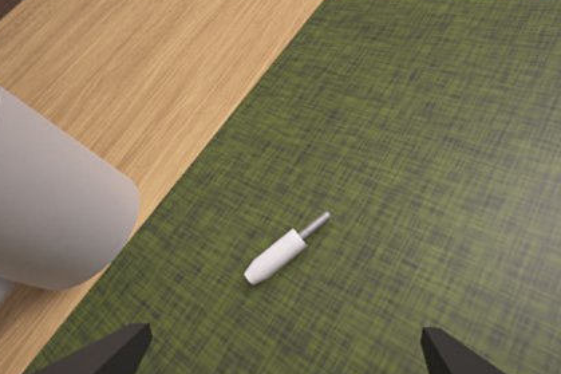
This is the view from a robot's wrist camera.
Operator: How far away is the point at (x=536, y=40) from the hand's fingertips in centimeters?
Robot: 20.1 cm
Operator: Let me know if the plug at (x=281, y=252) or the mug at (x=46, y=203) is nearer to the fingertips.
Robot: the plug
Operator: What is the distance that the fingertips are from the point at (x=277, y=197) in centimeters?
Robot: 8.8 cm
